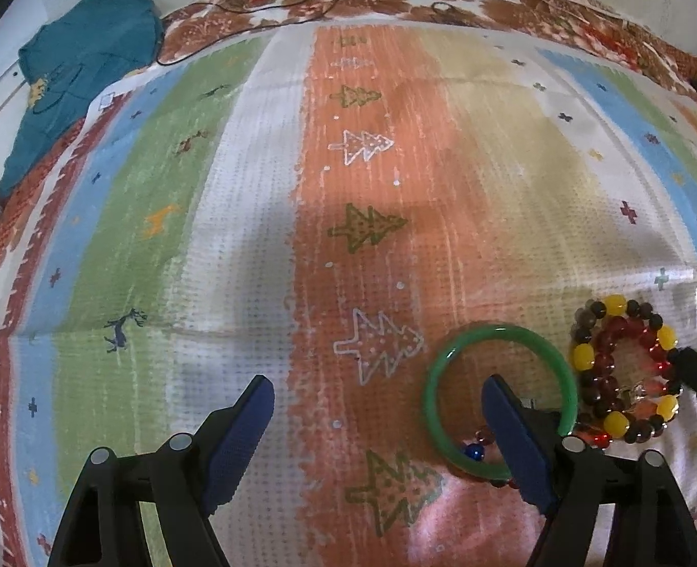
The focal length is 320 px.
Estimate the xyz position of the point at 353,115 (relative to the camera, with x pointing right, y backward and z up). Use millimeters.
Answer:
(2, -210, 124)

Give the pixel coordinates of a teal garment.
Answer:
(81, 63)

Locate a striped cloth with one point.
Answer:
(372, 216)

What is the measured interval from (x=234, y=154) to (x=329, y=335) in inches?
5.83

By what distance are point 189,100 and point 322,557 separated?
1.242 feet

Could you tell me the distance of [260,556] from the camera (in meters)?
0.09

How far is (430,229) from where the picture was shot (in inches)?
6.32

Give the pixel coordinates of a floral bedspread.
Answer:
[551,6]

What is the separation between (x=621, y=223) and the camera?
5.86 inches

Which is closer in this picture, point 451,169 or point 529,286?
point 529,286

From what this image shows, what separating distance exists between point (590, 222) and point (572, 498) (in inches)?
6.79

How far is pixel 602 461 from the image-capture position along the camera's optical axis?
5.1 cm

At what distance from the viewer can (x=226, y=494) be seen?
68mm

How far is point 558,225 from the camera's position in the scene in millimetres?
153

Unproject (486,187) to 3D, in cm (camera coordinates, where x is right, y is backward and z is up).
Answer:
(8.2, -17.1, 5.9)

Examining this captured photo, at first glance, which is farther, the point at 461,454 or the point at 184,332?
the point at 184,332

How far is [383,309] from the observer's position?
0.476ft

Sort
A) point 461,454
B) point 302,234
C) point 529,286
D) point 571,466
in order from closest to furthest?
point 571,466
point 461,454
point 529,286
point 302,234

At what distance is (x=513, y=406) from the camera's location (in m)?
0.08

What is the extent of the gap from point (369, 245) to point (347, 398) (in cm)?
7.6
